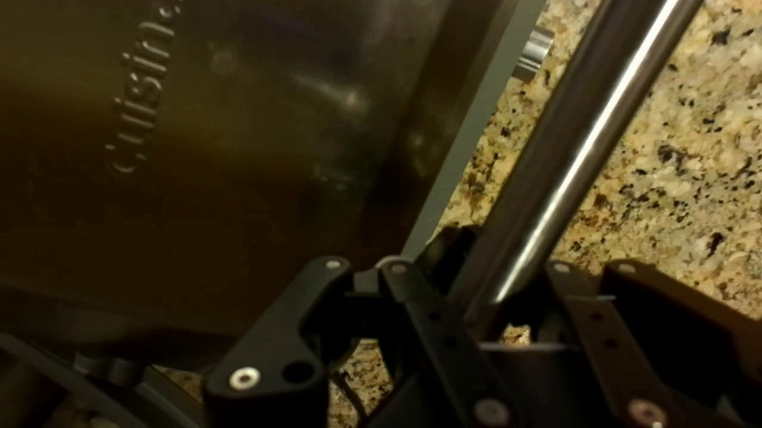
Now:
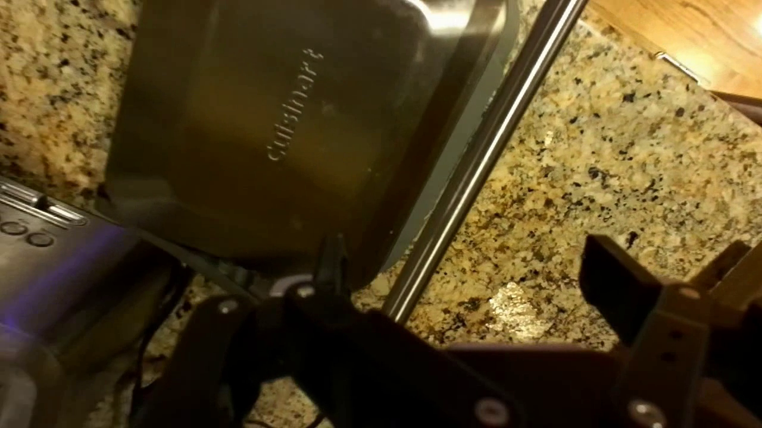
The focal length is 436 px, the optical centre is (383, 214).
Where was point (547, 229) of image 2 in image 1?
[598, 237]
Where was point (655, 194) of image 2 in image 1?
[750, 178]
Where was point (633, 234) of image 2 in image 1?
[717, 236]
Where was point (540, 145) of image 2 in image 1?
hidden
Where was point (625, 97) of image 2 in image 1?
[715, 38]
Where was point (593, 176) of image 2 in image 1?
[664, 158]
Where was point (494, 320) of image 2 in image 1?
hidden
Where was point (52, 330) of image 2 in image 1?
out of view
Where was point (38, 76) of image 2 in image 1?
out of view
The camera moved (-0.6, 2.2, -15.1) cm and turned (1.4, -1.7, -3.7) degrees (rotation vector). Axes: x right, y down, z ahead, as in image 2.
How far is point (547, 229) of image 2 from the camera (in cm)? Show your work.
Same point in image 1: (598, 237)
Lens distortion: small
Without the rotation = (598, 237) rotated by (-1.4, 1.7, 3.7) degrees = (612, 263)
Parallax in x = 612 - 547 = 65 px
Pixels from centre = 612 - 383 = 229 px
Depth = (focal length * move right - pixels from centre * move ahead) / parallax = (436 * (-0.6) - 229 * (-15.1)) / 65 = (-261.6 - (-3457.9)) / 65 = 3196.3 / 65 = 49.2 cm
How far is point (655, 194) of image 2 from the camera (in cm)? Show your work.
Same point in image 1: (750, 178)
Lens distortion: small
Without the rotation = (750, 178) rotated by (-1.4, 1.7, 3.7) degrees = (774, 213)
Parallax in x = 774 - 655 = 119 px
Pixels from centre = 774 - 383 = 391 px
Depth = (focal length * move right - pixels from centre * move ahead) / parallax = (436 * (-0.6) - 391 * (-15.1)) / 119 = (-261.6 - (-5904.1)) / 119 = 5642.5 / 119 = 47.4 cm
